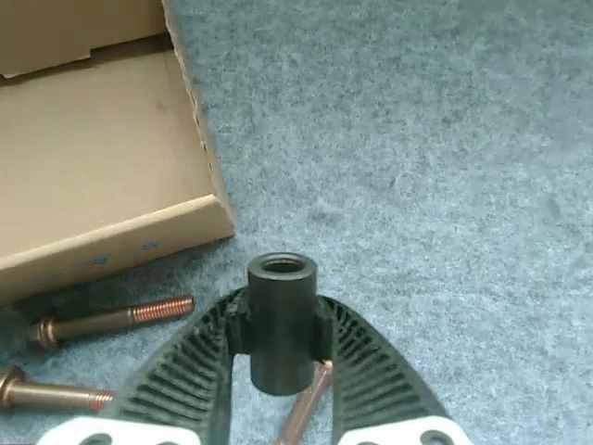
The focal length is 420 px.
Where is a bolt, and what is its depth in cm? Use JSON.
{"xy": [46, 333], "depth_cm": 19.5}
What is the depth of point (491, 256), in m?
0.222
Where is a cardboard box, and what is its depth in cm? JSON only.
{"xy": [112, 187], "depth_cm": 22.7}
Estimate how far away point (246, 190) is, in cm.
23.0
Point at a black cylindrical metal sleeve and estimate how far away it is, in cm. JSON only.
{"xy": [283, 278], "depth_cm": 10.9}
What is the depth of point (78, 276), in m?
0.202
